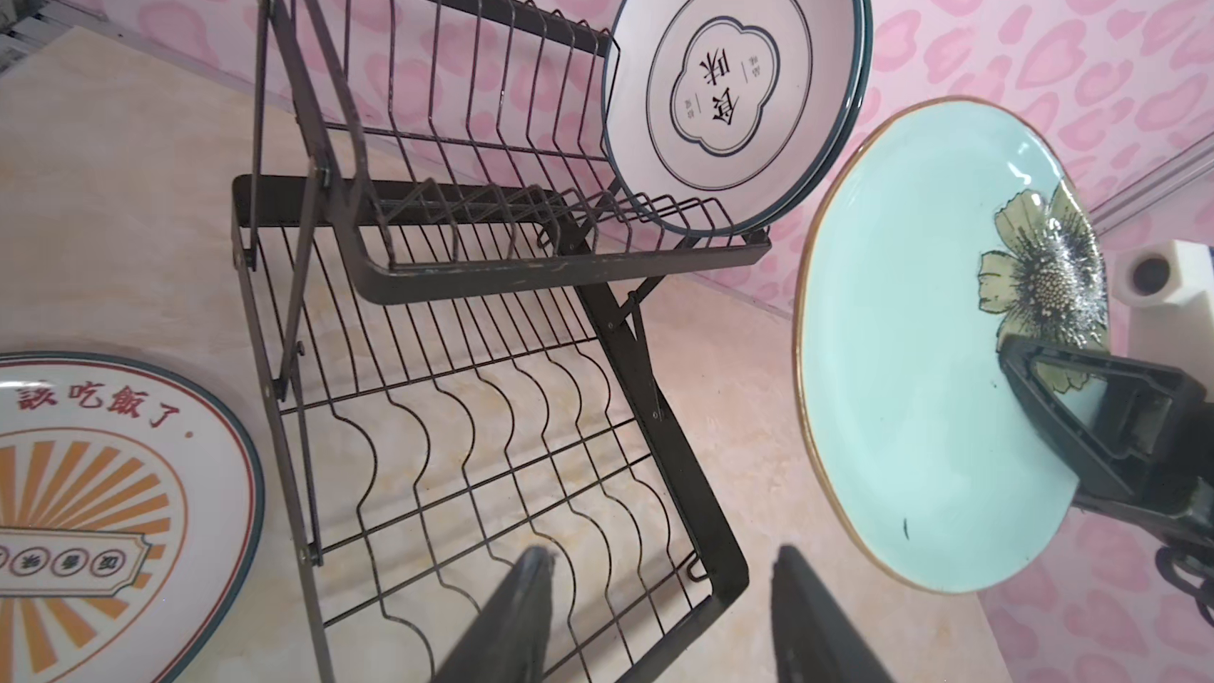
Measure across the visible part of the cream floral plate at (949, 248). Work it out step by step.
Real span: about 19.6 cm
Edges: (895, 574), (996, 107)
Span in the image = sqrt((996 - 895)^2 + (574 - 107)^2) = 478 px
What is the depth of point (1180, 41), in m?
0.54
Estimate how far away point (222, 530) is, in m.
0.28
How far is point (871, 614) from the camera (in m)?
0.55
